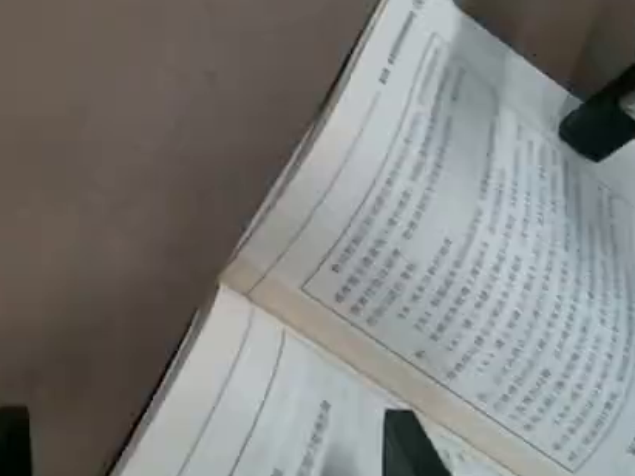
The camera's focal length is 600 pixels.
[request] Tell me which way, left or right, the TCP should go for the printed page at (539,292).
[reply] right
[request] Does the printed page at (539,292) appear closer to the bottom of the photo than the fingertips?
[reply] no
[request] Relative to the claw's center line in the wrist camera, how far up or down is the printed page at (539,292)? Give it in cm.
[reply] up: 2.0
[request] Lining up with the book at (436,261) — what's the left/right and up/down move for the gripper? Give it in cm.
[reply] right: 7.1; up: 3.3
